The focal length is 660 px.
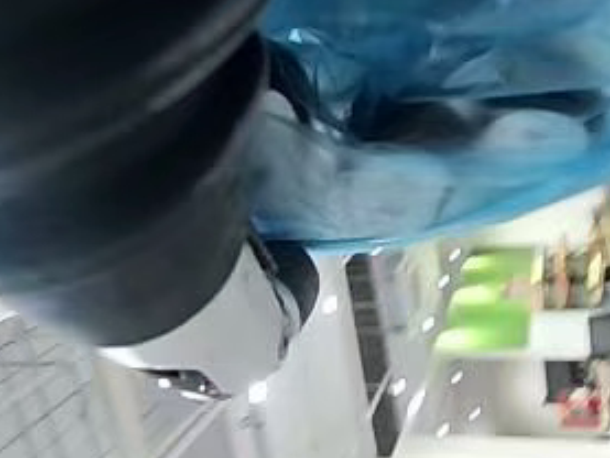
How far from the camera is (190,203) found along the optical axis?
70 millimetres

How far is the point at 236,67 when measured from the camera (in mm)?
70

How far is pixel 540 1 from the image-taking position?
0.116m

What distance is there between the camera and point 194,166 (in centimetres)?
6.8

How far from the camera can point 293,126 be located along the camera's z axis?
96mm

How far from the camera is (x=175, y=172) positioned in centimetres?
6.7

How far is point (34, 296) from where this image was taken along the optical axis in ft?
0.247

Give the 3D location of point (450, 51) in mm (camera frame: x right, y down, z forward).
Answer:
(24, -29, 108)

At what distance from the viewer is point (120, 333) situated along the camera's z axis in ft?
0.266

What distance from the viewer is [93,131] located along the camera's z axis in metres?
0.062

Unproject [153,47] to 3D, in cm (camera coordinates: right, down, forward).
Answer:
(-1.4, -1.7, 6.1)

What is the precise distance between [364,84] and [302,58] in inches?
0.44

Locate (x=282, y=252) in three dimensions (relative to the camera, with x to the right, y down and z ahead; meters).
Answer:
(-0.006, 0.006, 0.194)
